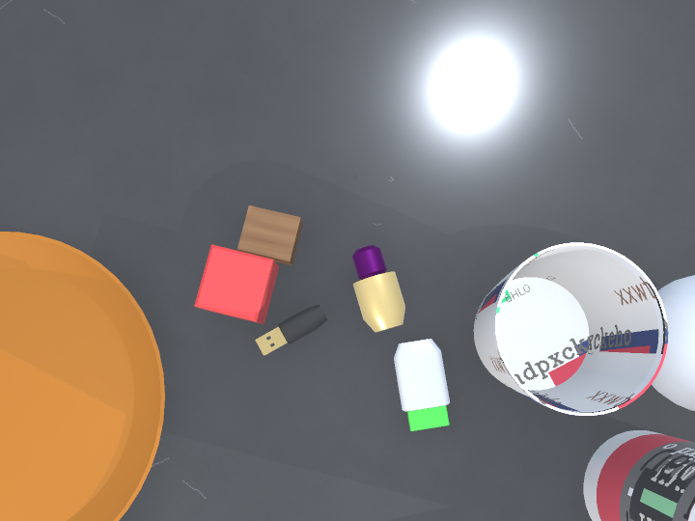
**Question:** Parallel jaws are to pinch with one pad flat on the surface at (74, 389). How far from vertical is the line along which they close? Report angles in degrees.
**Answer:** 0 deg

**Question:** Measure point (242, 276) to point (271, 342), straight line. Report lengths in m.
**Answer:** 0.034 metres

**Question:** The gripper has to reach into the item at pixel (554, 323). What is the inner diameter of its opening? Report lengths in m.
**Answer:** 0.060 metres

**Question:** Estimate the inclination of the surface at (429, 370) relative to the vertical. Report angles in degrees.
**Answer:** 90 deg

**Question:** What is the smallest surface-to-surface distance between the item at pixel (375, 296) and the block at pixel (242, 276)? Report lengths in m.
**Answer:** 0.033 metres

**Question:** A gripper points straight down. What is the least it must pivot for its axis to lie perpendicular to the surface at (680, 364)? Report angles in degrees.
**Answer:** 52 deg

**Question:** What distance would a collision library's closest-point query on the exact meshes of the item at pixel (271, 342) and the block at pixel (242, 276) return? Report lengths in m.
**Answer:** 0.004 metres

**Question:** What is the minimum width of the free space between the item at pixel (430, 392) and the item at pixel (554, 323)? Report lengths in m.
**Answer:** 0.016 metres

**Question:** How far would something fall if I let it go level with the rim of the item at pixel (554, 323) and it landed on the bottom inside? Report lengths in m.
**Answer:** 0.062 metres

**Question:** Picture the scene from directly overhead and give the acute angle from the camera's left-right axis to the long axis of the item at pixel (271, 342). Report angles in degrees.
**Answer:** 30 deg

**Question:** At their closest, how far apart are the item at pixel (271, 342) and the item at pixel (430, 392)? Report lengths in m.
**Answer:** 0.034 metres

